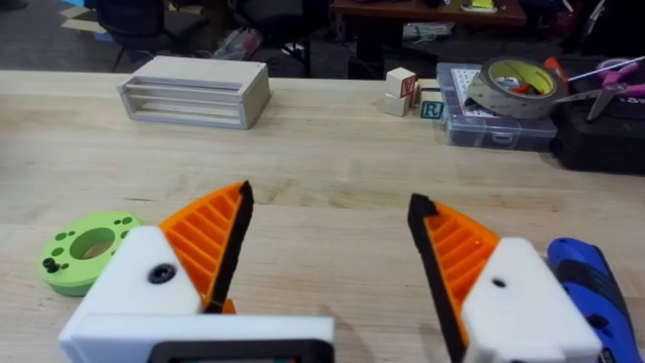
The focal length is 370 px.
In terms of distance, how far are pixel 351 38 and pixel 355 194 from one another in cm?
298.5

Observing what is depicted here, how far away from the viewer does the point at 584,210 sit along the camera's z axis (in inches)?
15.54

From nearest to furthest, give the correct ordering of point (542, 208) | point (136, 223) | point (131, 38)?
point (136, 223) → point (542, 208) → point (131, 38)

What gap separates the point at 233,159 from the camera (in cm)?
46.5

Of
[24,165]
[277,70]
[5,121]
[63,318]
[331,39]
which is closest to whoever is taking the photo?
[63,318]

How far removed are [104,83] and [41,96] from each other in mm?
93

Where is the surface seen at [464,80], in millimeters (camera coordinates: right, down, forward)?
(206, -144, 554)

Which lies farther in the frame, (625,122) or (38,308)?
(625,122)

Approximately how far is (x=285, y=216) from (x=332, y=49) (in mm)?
2837

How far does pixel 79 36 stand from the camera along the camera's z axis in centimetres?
331.9

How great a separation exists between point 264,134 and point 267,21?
6.567 ft

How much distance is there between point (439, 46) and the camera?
117.85 inches

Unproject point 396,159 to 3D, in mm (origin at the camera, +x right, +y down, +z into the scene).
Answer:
(87, -20, 463)

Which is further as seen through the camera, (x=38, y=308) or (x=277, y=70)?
(x=277, y=70)

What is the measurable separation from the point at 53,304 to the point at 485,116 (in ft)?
1.648

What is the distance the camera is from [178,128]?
522 millimetres

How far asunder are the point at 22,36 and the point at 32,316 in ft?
13.719

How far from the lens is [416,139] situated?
1.635 feet

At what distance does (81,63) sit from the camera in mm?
2904

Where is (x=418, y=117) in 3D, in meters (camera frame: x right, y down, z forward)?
(0.134, -0.086, 0.541)

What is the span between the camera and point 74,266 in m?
0.320

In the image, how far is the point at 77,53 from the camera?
9.933 ft

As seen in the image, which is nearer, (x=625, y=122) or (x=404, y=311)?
(x=404, y=311)
